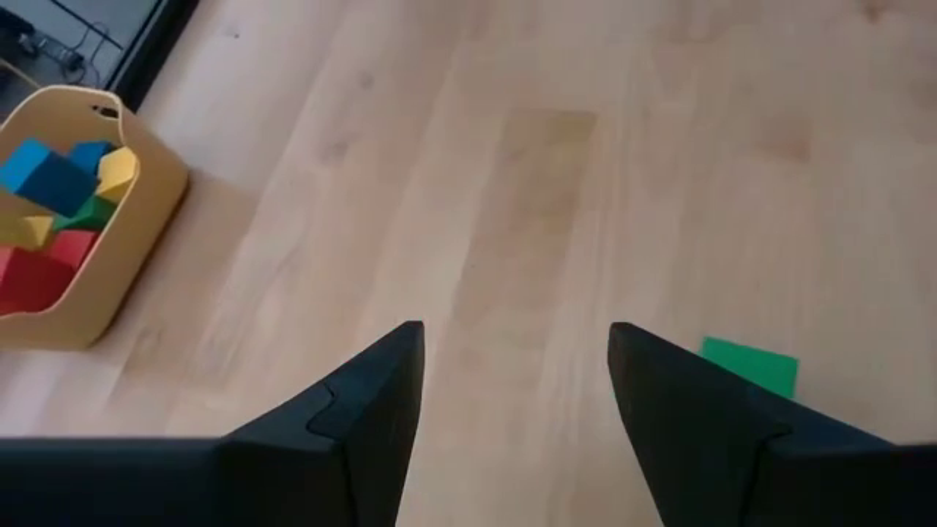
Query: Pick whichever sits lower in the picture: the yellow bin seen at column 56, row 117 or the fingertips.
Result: the fingertips
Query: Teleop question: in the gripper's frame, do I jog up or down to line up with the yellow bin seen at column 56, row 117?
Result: up
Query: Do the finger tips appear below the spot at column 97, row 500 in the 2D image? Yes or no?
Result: no
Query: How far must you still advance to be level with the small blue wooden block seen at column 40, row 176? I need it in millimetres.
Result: approximately 165 millimetres
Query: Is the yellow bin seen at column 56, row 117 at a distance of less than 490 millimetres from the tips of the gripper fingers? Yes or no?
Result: yes
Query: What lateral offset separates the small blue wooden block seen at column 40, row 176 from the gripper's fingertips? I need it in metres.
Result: 0.251 metres left
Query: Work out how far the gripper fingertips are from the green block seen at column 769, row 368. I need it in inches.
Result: approximately 4.1 inches
